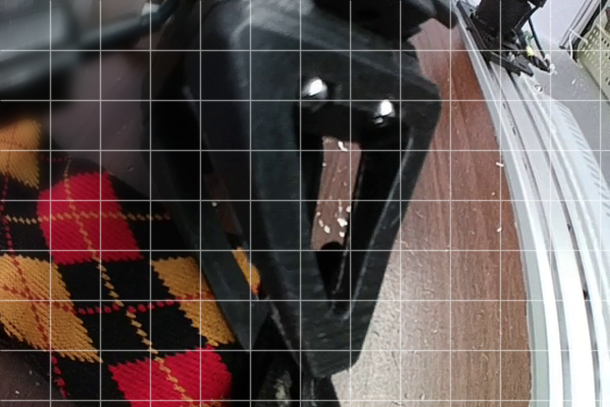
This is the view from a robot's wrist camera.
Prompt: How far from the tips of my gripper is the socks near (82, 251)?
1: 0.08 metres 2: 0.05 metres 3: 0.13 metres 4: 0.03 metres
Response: 1

